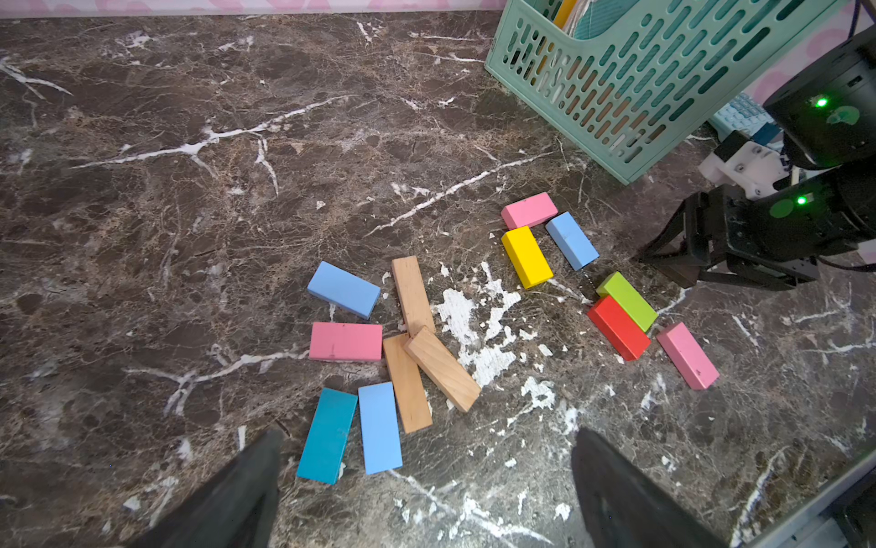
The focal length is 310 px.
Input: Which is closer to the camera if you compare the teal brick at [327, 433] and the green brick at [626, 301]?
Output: The teal brick, by the look of it.
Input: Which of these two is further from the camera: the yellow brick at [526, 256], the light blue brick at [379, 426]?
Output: The more distant is the yellow brick.
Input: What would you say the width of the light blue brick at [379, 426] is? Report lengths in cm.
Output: 2.9 centimetres, roughly.
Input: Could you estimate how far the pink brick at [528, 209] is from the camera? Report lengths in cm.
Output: About 35.3 centimetres.
